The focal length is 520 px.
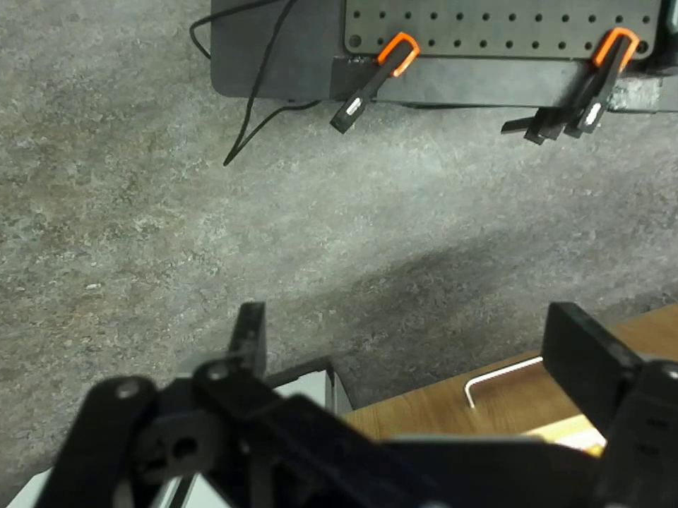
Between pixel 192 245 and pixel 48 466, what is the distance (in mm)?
855

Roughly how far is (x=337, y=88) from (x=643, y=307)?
3.840 feet

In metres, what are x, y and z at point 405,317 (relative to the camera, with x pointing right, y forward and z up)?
(0.175, 1.403, -0.171)

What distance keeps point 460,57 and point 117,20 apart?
42.61 inches

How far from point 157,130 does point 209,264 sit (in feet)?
1.259

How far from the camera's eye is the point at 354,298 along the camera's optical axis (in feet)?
4.595

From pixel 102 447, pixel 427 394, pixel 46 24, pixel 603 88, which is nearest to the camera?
pixel 102 447

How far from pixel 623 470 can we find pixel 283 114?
4.309 ft

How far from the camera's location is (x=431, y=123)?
1.305 m

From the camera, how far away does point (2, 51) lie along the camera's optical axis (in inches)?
51.02

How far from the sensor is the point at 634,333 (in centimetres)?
59.9

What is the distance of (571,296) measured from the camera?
1374mm

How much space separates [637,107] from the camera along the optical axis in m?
0.563

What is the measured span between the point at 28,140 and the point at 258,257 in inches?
27.41

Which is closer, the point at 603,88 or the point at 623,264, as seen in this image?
the point at 603,88

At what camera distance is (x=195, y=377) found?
4.41 inches

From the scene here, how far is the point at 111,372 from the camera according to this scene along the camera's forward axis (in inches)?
57.92

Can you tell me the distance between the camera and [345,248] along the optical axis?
4.523ft

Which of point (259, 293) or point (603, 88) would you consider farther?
point (259, 293)

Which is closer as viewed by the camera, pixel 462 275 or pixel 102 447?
pixel 102 447

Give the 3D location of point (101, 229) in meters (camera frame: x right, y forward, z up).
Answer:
(-0.658, 1.391, 0.068)

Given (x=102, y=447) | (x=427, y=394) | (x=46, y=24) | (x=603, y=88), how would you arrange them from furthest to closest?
(x=46, y=24), (x=427, y=394), (x=603, y=88), (x=102, y=447)

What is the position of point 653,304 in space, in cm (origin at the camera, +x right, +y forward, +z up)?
(79.3, 137.4, -12.8)
